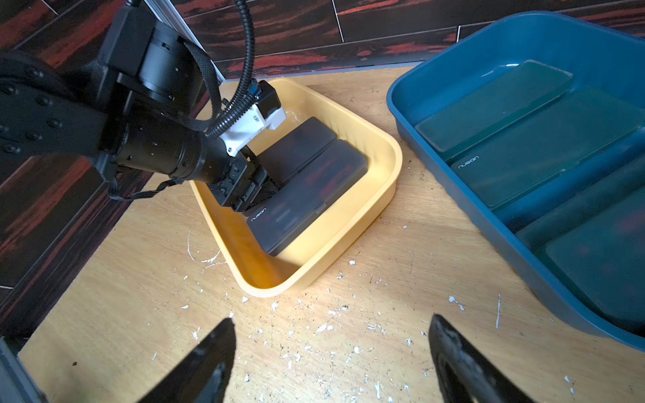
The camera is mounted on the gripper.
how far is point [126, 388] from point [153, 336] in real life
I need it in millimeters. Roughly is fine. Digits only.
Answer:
61
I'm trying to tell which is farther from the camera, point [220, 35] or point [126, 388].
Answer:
point [220, 35]
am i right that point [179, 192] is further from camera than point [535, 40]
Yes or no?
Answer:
Yes
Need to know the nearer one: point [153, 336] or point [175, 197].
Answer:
point [153, 336]
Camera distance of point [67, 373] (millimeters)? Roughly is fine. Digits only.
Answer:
357
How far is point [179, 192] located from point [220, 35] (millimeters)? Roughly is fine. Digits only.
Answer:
406
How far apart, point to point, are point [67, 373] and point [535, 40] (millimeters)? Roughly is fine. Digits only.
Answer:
851
